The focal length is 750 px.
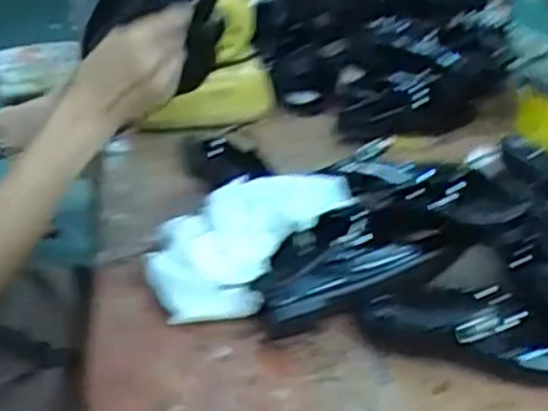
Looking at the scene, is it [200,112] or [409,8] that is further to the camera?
[409,8]

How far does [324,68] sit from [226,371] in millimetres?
678

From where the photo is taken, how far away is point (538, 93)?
1.065m

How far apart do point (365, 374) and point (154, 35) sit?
345 millimetres

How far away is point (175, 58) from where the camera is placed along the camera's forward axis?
25.36 inches

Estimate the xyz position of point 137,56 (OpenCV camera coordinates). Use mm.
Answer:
(-113, -123, 614)

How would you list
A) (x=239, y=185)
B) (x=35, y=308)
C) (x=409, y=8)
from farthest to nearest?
(x=409, y=8)
(x=35, y=308)
(x=239, y=185)

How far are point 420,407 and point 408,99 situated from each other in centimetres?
59.0

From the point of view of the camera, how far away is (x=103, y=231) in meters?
0.904

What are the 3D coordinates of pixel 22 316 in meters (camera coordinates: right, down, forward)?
(-0.300, 0.132, 0.894)

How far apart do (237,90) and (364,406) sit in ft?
1.949

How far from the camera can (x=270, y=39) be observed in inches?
49.41

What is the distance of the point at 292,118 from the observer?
1224mm

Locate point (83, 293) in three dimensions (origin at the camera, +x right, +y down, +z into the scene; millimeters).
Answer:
(-240, 111, 945)

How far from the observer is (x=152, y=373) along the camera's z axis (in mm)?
676

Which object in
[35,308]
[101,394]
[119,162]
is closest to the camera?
[101,394]

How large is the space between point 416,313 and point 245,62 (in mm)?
653

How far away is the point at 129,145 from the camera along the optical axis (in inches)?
43.82

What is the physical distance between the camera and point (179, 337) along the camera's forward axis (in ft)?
2.388

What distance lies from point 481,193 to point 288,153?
0.401m

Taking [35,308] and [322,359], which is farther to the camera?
[35,308]

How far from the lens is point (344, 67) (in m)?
1.210

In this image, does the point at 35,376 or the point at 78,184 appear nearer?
the point at 35,376
